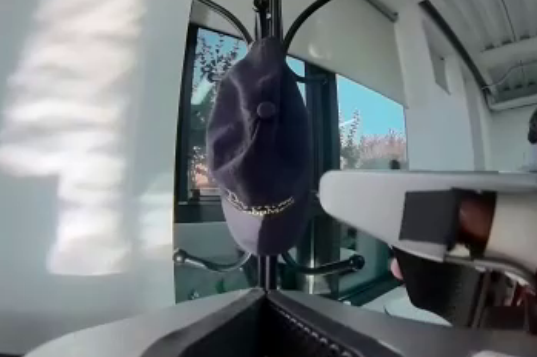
The physical width of the cap comes out to 113 mm.
The longest measurement of the cap is around 266 mm.
The cap is at a depth of 210 mm.
